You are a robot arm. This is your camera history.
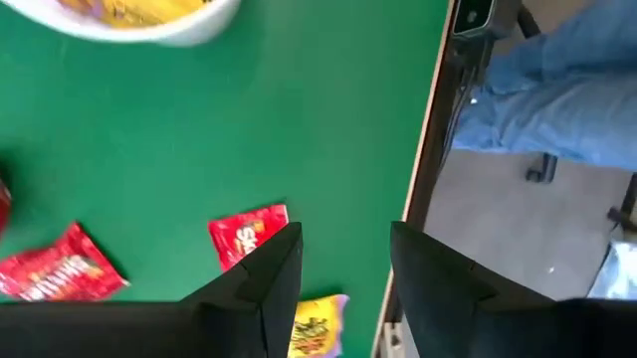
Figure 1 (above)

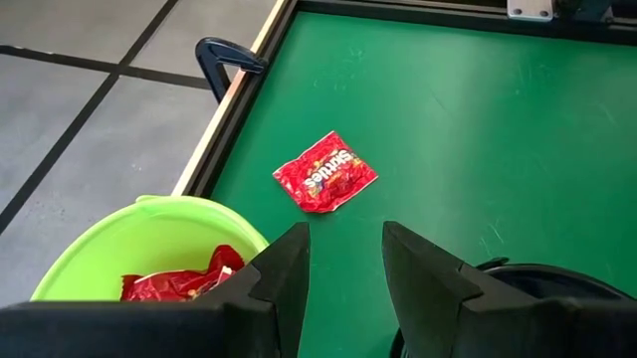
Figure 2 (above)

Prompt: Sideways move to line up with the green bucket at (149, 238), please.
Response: Around 13.1 centimeters to the left.

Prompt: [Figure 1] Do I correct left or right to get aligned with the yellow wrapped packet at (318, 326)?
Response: For the yellow wrapped packet at (318, 326), it's left.

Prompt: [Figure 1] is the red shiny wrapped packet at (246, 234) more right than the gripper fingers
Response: No.

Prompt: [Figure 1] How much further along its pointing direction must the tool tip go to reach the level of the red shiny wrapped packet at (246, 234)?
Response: About 16.4 centimeters.

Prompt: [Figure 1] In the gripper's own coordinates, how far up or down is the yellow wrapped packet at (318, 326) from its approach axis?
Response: The yellow wrapped packet at (318, 326) is 18.3 centimeters down.

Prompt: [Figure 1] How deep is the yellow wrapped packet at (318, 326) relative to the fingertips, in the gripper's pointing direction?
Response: The yellow wrapped packet at (318, 326): 14.9 centimeters.

